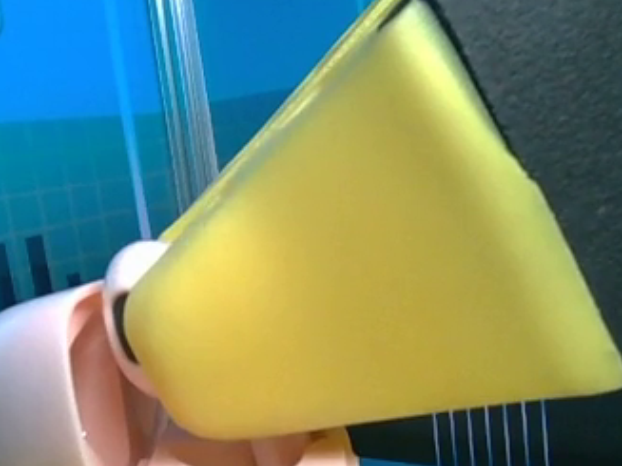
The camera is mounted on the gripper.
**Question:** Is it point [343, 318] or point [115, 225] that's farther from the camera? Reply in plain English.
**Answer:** It's point [115, 225].

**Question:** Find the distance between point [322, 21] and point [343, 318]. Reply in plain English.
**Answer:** My estimate is 28.9 in.

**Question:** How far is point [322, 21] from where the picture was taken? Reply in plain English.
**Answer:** I'd estimate 30.0 in.

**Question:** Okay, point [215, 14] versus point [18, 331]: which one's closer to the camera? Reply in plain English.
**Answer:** It looks like point [18, 331] is nearer.

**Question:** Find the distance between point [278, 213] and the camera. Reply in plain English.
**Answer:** Looks like 2.4 in.

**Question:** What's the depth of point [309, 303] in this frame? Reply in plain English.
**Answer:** Point [309, 303] sits about 2.4 in away.

